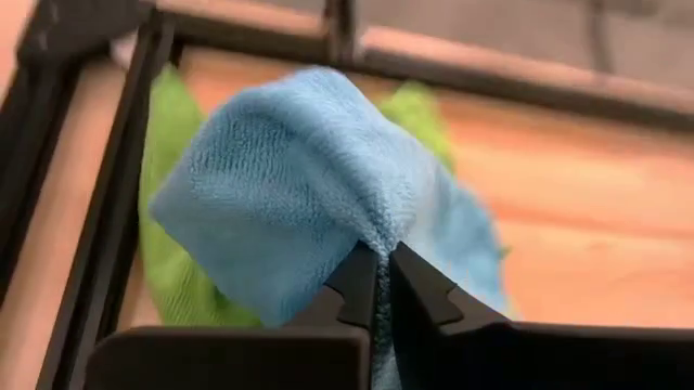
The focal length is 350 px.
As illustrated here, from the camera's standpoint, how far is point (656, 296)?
0.851ft

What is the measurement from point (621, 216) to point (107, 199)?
1.172ft

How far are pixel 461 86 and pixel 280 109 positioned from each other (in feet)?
0.659

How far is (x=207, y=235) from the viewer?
0.124 m

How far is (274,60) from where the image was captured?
246 mm

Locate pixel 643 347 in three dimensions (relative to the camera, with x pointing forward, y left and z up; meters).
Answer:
(0.035, -0.030, -0.015)

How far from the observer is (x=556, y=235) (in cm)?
25.6

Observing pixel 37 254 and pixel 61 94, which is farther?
pixel 61 94

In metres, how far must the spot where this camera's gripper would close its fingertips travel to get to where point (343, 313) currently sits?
0.048

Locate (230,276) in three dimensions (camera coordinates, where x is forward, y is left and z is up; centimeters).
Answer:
(12.5, 4.2, -2.8)

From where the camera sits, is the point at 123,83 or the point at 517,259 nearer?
the point at 123,83

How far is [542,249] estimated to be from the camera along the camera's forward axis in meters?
0.250

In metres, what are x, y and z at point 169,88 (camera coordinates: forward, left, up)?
(0.194, 0.100, 0.061)

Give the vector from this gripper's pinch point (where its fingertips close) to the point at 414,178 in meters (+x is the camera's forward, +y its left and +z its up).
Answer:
(0.006, -0.011, 0.026)

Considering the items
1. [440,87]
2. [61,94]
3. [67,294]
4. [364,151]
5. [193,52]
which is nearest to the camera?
[364,151]

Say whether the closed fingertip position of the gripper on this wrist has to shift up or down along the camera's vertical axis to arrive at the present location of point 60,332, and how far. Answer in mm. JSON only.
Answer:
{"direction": "down", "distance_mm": 46}

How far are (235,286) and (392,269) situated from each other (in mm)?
65

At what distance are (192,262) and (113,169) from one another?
0.226 ft

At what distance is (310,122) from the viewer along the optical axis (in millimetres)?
106

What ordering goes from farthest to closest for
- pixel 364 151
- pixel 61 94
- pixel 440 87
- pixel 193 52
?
pixel 440 87, pixel 193 52, pixel 61 94, pixel 364 151

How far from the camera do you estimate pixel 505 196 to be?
25.7cm

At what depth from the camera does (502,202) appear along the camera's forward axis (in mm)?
255

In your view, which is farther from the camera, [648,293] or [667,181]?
[667,181]

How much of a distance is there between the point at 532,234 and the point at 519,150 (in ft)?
0.220

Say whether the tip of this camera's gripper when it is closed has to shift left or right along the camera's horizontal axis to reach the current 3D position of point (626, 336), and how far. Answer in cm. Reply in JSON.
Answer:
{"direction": "right", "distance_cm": 1.8}

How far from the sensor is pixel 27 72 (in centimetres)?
19.3

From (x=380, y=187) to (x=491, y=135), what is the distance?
0.204m
